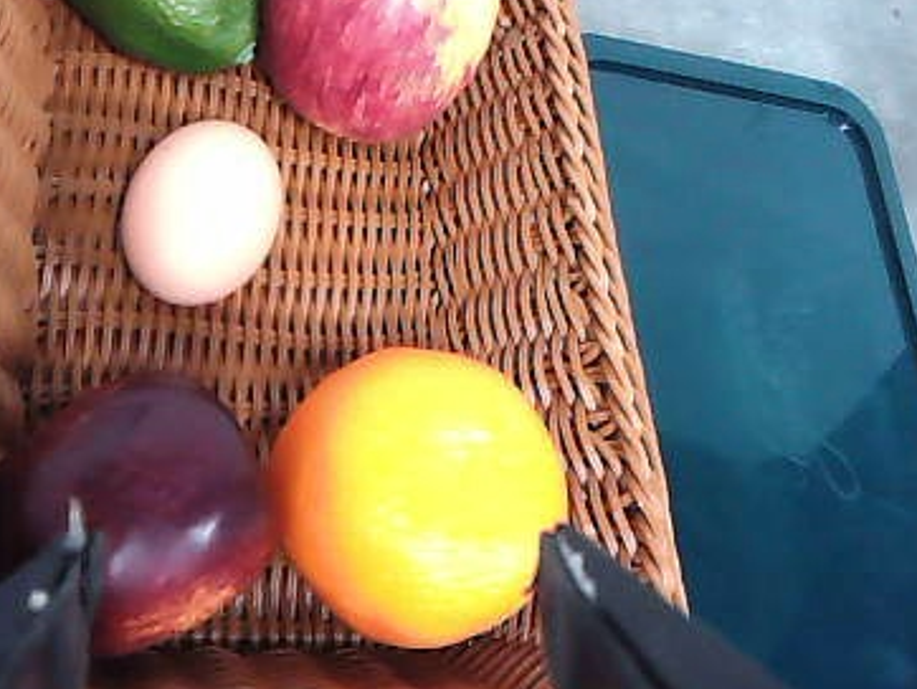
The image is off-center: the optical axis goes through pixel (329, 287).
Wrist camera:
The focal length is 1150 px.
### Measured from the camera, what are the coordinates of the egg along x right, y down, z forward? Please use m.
(-0.034, -0.022, 0.313)

